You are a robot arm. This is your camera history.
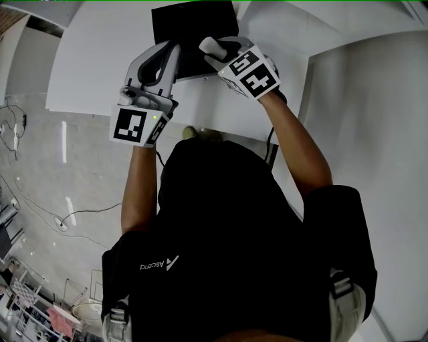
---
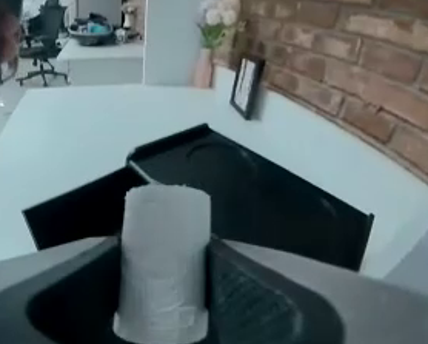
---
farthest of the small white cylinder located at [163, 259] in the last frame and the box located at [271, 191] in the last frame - the box
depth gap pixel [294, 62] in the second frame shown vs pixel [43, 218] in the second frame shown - 0.313 m
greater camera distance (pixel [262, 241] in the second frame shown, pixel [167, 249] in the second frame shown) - pixel [262, 241] in the second frame shown
